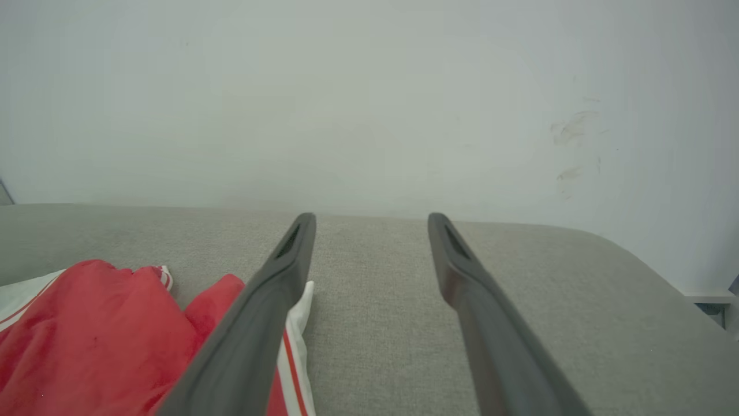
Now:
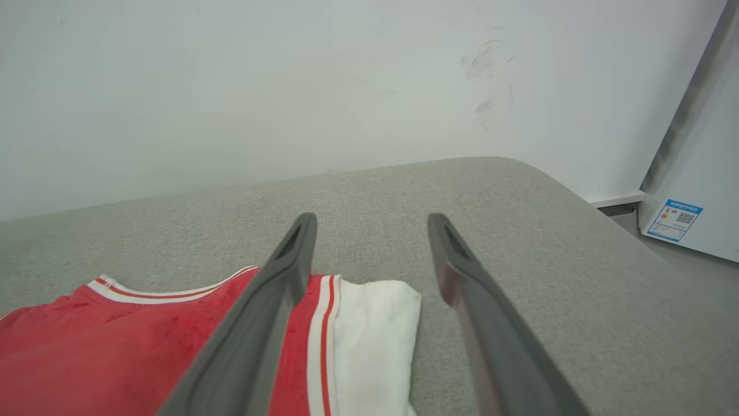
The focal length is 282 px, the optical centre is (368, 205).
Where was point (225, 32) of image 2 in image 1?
[328, 73]
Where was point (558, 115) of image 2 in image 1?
[648, 196]
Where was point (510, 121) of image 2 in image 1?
[593, 194]
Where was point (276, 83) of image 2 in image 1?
[364, 124]
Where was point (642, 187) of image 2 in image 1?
[731, 287]
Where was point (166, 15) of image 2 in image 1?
[281, 52]
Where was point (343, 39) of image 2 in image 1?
[436, 93]
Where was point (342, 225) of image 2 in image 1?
[424, 279]
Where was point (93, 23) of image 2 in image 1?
[217, 50]
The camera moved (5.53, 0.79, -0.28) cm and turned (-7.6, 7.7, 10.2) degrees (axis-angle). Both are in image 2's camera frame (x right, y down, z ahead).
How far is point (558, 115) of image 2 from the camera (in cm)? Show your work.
Match in image 1: (648, 196)
Lens distortion: too large to triangulate
Estimated depth ≈ 61.4 cm
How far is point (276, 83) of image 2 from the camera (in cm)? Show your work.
Match in image 1: (364, 124)
Lens distortion: small
With the camera's turn undone = (364, 124) rotated by (7.6, -7.7, -10.2) degrees = (306, 86)
Disparity in x = 306 − 276 = 30 px
Pixels from centre = 306 − 368 = -62 px
Depth = (focal length × move right − pixels from centre × move ahead) / disparity = (282 × 5.53 − (-62) × (-0.28)) / 30 = (1559.46 − 17.36) / 30 = 1542.1 / 30 = 51.4 cm
